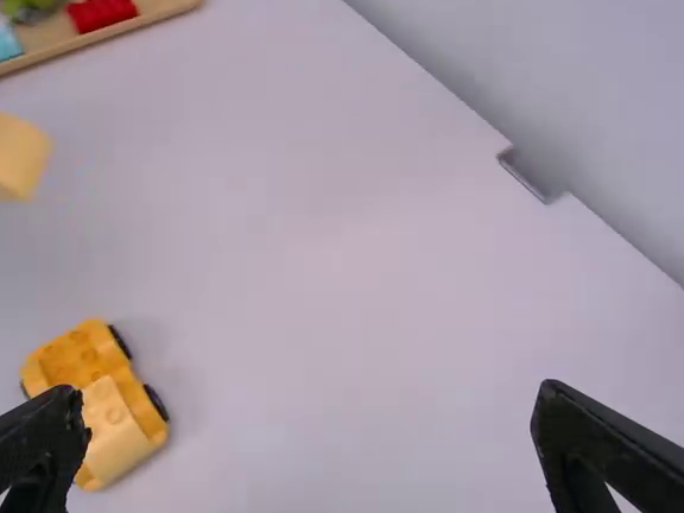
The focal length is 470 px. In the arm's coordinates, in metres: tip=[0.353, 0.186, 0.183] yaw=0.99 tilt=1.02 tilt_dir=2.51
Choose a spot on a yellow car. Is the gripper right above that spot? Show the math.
Yellow car: at (126, 415)
Going straight down, the gripper lands at: (280, 489)
Offset right in the picture: about -0.088 m
Offset up in the picture: about 0.034 m
Picture right, in the arm's axes = (cos(yaw), sin(yaw)) = (cos(0.99), sin(0.99)) = (0.549, 0.836)
Picture up, in the arm's axes = (-sin(yaw), cos(yaw)) = (-0.836, 0.549)
Move = offset right * picture right + offset up * picture up = -0.088 * (0.549, 0.836) + 0.034 * (-0.836, 0.549) = (-0.077, -0.055) m
New position = tip + move = (0.353, 0.186) + (-0.077, -0.055) = (0.276, 0.131) m
Length of the move = sqrt((-0.077)^2 + (-0.055)^2) = 0.095 m
Lined up (within 0.02 m)? 0.095 >= 0.02, so no
